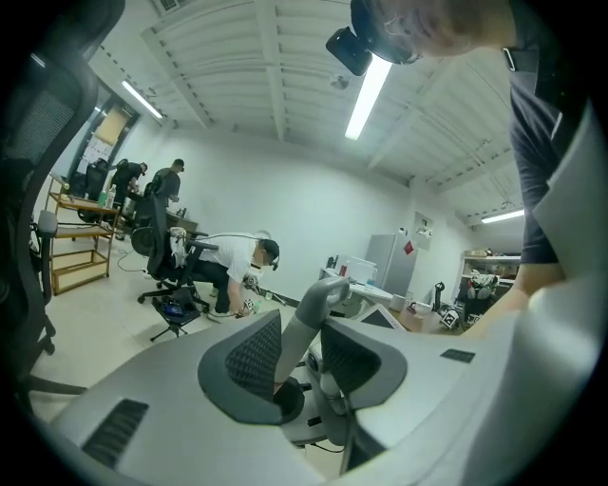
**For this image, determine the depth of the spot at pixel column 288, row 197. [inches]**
91.4 inches.

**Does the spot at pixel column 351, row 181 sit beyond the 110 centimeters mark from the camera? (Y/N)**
Y

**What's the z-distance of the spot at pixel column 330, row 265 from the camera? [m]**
I'd estimate 2.220 meters.

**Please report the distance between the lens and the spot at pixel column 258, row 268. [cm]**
Depth: 184.4 centimeters.

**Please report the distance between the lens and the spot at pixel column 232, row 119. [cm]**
Its depth is about 226.8 centimeters.

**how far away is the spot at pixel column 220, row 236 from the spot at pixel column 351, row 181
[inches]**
The distance is about 88.2 inches.

